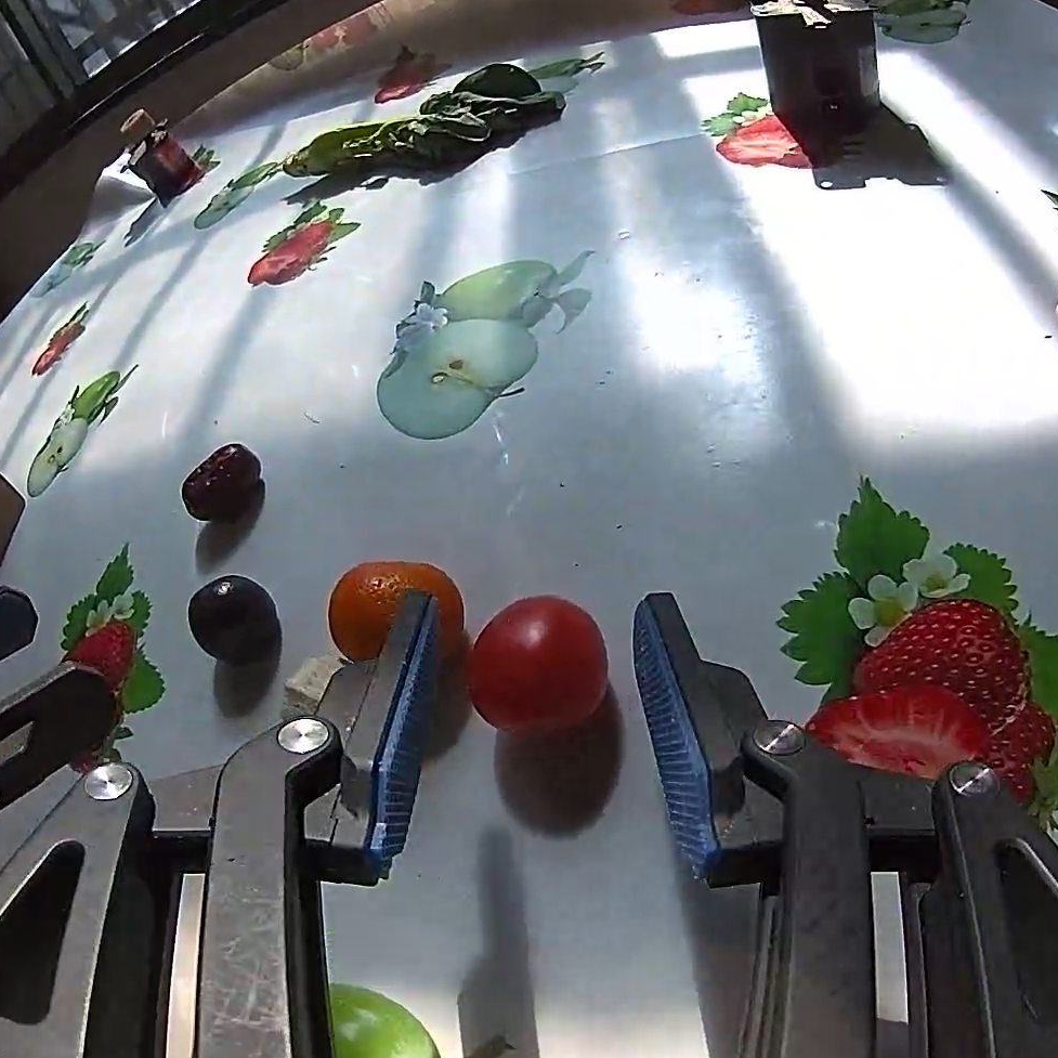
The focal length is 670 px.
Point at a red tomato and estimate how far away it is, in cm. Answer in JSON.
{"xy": [539, 658], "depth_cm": 12.5}
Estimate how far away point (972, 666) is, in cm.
11.3
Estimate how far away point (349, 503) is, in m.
0.206
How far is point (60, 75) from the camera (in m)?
1.198
